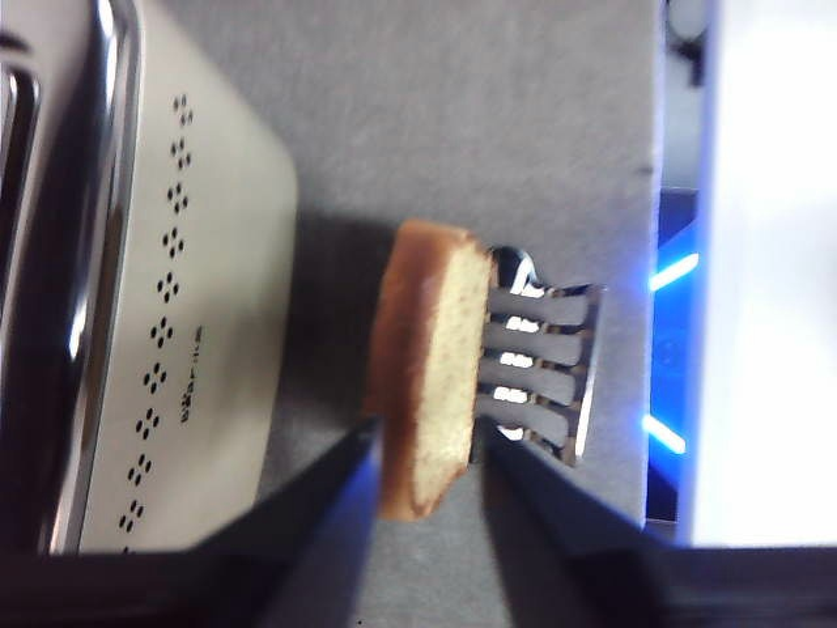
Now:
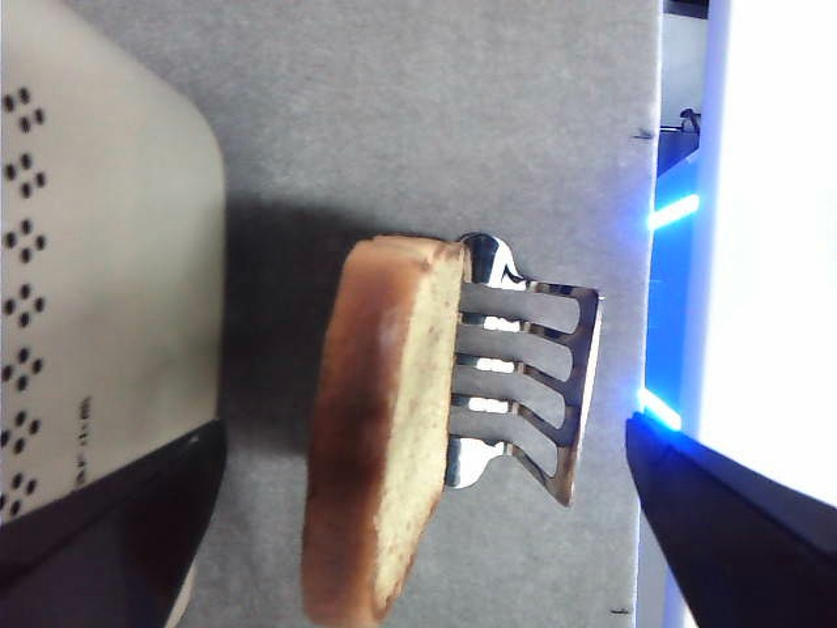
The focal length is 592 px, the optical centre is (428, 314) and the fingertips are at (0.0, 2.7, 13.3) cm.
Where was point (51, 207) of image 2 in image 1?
[190, 219]
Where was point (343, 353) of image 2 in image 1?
[395, 290]
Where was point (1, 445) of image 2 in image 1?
[144, 384]
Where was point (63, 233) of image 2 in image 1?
[194, 237]
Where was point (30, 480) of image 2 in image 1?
[156, 416]
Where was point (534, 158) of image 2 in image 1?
[553, 187]
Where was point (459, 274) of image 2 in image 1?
[487, 275]
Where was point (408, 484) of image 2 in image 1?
[441, 430]
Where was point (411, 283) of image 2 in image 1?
[447, 249]
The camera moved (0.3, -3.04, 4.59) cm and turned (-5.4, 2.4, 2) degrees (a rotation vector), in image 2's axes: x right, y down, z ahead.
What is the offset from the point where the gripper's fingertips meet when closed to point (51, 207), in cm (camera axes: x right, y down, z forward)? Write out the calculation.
In image 1: (190, 219)
Lens distortion: small
Without the rotation = (190, 219) rotated by (5.4, -2.4, -2) degrees = (151, 168)
Shift in x = 151 - 51 = 100 px
Pixels from centre = 151 - 428 = -277 px
Depth = (focal length · move right - pixels from centre · move ahead) / shift = (592 · 0.3 - (-277) · 4.59) / 100 = (177.6 - (-1271.43)) / 100 = 1449.03 / 100 = 14.5 cm
Right of the camera = (x - centre x) · depth / focal length = (51 - 428) · 14.5 / 592 = -9.2 cm
Down from the camera = (y - centre y) · depth / focal length = (207 - 314) · 14.5 / 592 = -2.6 cm
From the fingertips = (right, down, depth) - fingertips = (-9.2, -2.6, 14.5) - (0.0, 2.7, 13.3) = (-9.2, -5.3, 1.2) cm
Would closing now pinch that exact spot? no
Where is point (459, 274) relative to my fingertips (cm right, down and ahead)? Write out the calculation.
In image 1: (487, 275)
Lens distortion: small
Without the rotation = (487, 275) rotated by (5.4, -2.4, -2) degrees = (460, 217)
Shift in y = 217 - 274 = -57 px
Pixels from centre = 217 - 314 = -97 px
Depth = (focal length · move down - pixels from centre · move ahead) / shift = (592 · (-3.04) - (-97) · 4.59) / (-57) = (-1799.68 - (-445.23)) / (-57) = -1354.45 / (-57) = 23.8 cm
Right of the camera = (x - centre x) · depth / focal length = (459 - 428) · 23.8 / 592 = 1.2 cm
Down from the camera = (y - centre y) · depth / focal length = (274 - 314) · 23.8 / 592 = -1.6 cm
From the fingertips = (right, down, depth) - fingertips = (1.2, -1.6, 23.8) - (0.0, 2.7, 13.3) = (1.2, -4.3, 10.5) cm
Would closing now pinch that exact spot? no
